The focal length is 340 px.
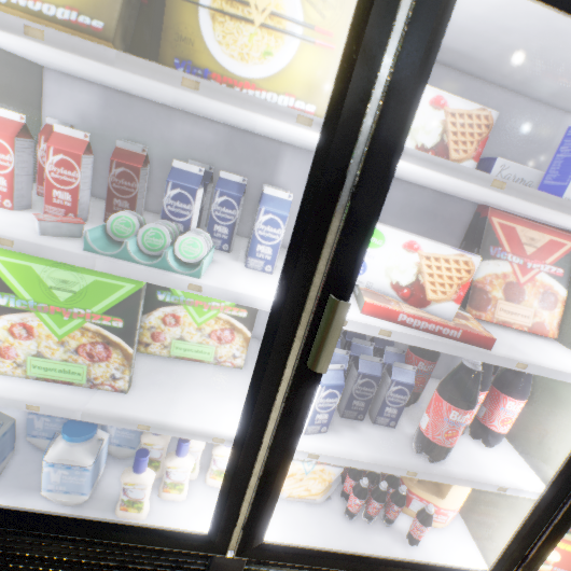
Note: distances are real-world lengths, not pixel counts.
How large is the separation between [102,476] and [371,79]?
1.50 m

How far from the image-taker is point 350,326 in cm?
90

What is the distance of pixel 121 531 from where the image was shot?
106cm

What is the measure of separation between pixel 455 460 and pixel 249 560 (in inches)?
30.6

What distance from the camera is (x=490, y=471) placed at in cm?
116

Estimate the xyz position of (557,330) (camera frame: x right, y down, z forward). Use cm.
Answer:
(101, 17, 123)

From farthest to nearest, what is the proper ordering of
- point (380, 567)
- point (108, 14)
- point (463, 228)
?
point (463, 228) > point (380, 567) > point (108, 14)

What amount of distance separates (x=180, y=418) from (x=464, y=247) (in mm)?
1166

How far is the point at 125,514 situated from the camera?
3.77 feet

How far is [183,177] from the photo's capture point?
99 centimetres

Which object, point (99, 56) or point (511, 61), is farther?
point (511, 61)

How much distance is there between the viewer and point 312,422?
108 cm

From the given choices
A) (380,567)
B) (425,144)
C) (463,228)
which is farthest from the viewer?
(463,228)

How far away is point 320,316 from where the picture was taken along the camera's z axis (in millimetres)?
842

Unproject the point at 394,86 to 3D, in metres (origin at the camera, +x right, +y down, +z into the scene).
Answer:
(0.22, -0.39, 0.68)

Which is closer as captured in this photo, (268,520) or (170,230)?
(170,230)

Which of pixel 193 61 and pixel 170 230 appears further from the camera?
pixel 170 230

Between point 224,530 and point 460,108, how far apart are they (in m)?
1.45

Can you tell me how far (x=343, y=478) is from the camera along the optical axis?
4.90ft

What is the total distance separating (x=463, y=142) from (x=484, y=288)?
50 centimetres

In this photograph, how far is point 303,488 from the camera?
4.43 ft

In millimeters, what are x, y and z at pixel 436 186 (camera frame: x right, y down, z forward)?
(542, -350, 1214)

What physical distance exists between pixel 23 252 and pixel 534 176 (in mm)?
1429
